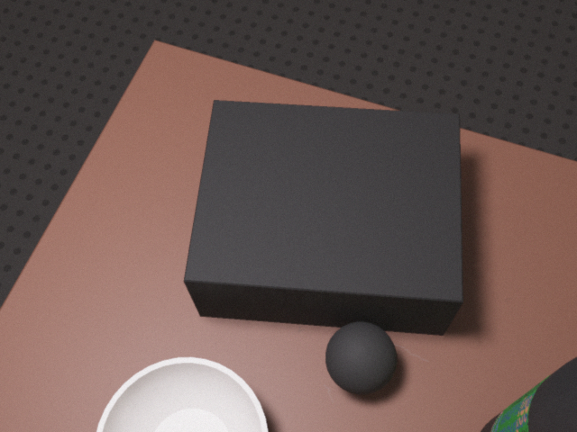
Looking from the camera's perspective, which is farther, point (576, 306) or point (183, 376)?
point (576, 306)

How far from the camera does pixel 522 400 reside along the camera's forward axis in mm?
334

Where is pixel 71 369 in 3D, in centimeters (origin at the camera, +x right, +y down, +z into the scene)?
(-13.7, 9.7, 44.2)

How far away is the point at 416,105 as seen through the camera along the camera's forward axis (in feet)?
4.084

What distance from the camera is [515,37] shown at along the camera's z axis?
4.280 ft

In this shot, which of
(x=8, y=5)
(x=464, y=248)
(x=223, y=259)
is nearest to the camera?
(x=223, y=259)

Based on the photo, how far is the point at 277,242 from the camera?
40.3cm

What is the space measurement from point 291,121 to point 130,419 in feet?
0.673

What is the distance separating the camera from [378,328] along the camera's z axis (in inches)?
16.25

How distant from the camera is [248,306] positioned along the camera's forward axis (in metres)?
0.426

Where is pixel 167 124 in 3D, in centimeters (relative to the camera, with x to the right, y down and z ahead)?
(-9.0, -6.8, 52.1)

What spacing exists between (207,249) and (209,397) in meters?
0.092

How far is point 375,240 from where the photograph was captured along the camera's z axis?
15.83 inches

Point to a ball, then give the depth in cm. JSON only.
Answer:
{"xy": [361, 358], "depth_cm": 39.7}

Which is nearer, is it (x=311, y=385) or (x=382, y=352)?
(x=382, y=352)

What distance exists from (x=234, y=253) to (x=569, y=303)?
8.68 inches

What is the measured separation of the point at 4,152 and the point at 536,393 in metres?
1.118

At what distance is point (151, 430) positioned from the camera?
0.419 m
